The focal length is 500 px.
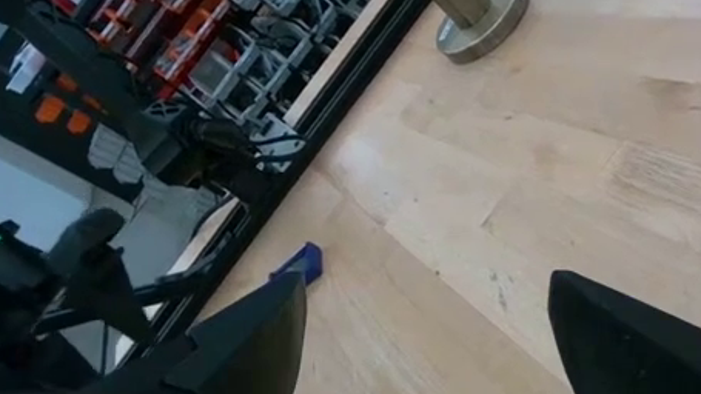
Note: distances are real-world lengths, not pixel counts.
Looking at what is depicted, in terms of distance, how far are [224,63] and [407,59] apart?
1.722 metres

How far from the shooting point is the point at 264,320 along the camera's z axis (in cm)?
7.9

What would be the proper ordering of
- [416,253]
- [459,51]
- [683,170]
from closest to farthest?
[683,170] → [416,253] → [459,51]

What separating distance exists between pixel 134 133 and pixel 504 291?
433 mm

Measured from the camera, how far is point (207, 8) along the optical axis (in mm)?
2059

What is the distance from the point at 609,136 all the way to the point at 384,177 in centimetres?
22.1

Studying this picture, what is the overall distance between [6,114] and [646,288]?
16.574 feet

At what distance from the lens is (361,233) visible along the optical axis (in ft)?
1.536

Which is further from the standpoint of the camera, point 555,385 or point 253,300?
point 555,385

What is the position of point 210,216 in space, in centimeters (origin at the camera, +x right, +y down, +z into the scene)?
(-21.2, 2.9, 76.9)

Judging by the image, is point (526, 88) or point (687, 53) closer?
point (687, 53)

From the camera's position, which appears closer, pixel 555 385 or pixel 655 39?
pixel 555 385

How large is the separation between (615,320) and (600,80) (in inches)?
12.52

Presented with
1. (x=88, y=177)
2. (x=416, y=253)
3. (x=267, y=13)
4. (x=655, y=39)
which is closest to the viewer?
(x=655, y=39)

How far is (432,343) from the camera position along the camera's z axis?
335 millimetres

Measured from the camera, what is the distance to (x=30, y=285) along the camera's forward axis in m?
0.360

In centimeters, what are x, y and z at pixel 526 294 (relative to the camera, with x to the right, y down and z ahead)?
(10.9, 6.0, 30.1)

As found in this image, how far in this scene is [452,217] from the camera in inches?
15.21

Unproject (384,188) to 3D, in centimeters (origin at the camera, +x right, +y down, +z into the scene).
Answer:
(3.3, -0.8, 47.8)

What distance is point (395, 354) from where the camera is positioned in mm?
356

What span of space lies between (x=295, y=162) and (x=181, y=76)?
5.611ft

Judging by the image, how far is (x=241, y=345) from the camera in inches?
2.79

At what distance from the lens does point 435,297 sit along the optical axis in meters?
0.355
